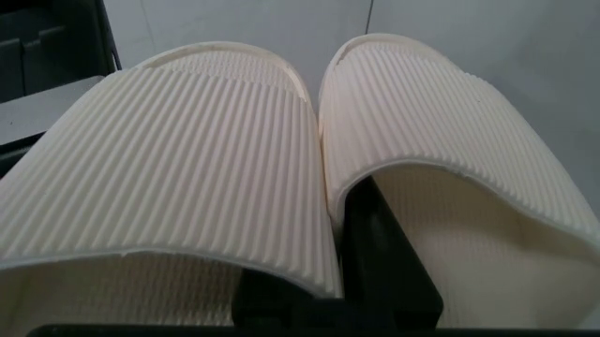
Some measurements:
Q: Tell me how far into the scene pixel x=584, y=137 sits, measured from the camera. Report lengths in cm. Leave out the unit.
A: 25.9
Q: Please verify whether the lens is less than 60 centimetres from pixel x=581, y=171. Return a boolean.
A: True
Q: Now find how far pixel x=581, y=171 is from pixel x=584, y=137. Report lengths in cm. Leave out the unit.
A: 3.2
